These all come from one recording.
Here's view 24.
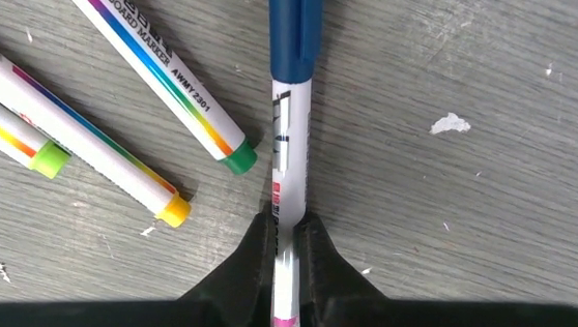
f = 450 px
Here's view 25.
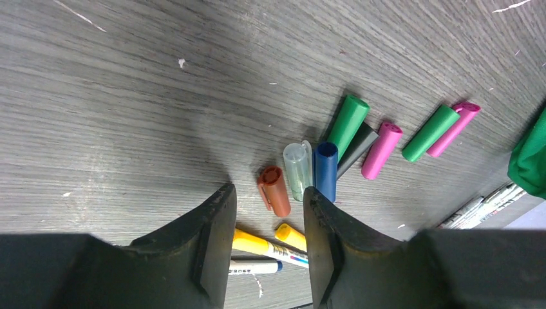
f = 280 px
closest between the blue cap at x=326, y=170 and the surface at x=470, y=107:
The blue cap at x=326, y=170.
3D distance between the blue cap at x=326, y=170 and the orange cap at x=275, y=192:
30 mm.
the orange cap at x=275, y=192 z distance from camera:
150 mm.
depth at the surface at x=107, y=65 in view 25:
84 mm.
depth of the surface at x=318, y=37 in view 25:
106 mm.
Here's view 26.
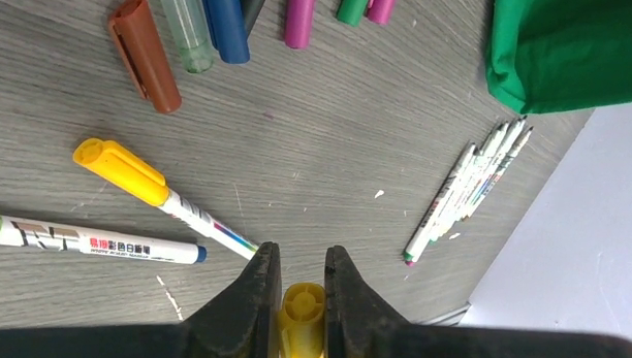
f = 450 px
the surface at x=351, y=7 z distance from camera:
215 mm.
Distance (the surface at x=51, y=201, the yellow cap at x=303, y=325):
109 mm.
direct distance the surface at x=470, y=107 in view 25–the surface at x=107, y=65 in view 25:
198 mm.
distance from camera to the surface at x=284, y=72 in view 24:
107 mm.
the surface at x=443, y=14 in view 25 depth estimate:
121 mm.
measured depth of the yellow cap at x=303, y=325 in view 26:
129 mm.
